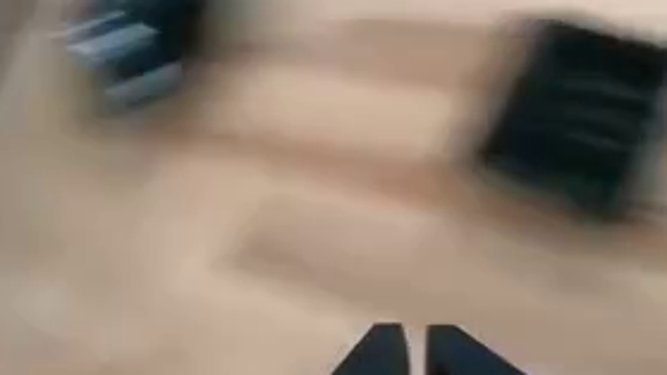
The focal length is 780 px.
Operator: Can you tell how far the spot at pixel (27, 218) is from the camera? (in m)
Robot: 0.365 m
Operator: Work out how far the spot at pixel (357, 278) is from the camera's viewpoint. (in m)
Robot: 0.280 m
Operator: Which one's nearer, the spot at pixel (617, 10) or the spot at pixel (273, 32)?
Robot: the spot at pixel (617, 10)
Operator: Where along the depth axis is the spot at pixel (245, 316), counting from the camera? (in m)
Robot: 0.295 m
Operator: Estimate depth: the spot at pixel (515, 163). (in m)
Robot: 0.266 m
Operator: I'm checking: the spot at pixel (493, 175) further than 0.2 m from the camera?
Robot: yes
